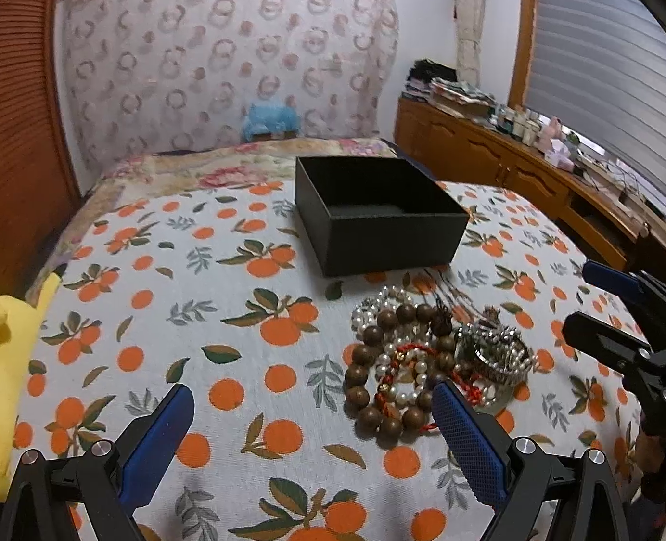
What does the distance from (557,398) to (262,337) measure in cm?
23.3

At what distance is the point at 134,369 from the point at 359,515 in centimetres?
16.4

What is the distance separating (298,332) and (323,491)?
10.5 cm

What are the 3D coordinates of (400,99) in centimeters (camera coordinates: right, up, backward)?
(54.5, 135.4, -201.7)

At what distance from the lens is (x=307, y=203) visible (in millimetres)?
261

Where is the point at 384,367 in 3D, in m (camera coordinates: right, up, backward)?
(0.032, -0.059, -0.174)

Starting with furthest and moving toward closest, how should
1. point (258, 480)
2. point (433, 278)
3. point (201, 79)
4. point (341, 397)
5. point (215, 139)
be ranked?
point (215, 139)
point (201, 79)
point (433, 278)
point (341, 397)
point (258, 480)

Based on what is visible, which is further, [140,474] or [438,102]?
[438,102]

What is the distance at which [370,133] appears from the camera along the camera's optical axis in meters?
2.105

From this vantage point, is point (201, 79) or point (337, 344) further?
point (201, 79)

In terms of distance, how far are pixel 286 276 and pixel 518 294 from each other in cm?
22.2

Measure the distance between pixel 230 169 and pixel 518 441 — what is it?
1.242m

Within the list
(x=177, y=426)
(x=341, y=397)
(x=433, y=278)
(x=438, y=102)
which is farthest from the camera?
(x=438, y=102)

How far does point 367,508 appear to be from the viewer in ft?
0.368

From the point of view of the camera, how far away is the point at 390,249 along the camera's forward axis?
0.776ft

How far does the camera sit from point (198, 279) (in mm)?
223

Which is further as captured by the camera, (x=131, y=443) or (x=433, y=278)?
(x=433, y=278)

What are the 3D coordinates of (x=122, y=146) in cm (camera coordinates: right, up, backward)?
(-142.3, 91.5, -154.4)

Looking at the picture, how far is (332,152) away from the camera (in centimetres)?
131.8

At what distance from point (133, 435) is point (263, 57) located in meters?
2.153

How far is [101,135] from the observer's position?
1.419m

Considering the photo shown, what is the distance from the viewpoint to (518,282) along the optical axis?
267mm

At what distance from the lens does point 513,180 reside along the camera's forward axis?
125.9 cm
